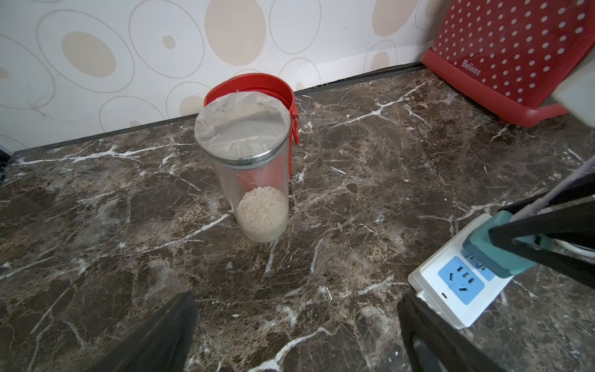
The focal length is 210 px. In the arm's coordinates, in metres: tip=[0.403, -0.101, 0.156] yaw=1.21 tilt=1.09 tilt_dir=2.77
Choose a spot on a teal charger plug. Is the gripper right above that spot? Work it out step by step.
Teal charger plug: at (496, 254)
Going straight down, the gripper lands at: (293, 327)
Gap right in the picture ~ 0.185 m
Gap up in the picture ~ 0.047 m
Picture right, in the arm's axes = (cos(yaw), sin(yaw)) = (cos(1.21), sin(1.21)) = (0.353, 0.936)
Picture up, in the arm's axes = (-sin(yaw), cos(yaw)) = (-0.936, 0.353)
Move = gap right * picture right + gap up * picture up = 0.185 * (0.353, 0.936) + 0.047 * (-0.936, 0.353) = (0.021, 0.190) m
New position = tip + move = (0.403, -0.101) + (0.021, 0.190) = (0.424, 0.089) m
Length of the move = sqrt(0.021**2 + 0.190**2) = 0.191 m
Lined up (within 0.02 m)? 0.191 >= 0.02, so no
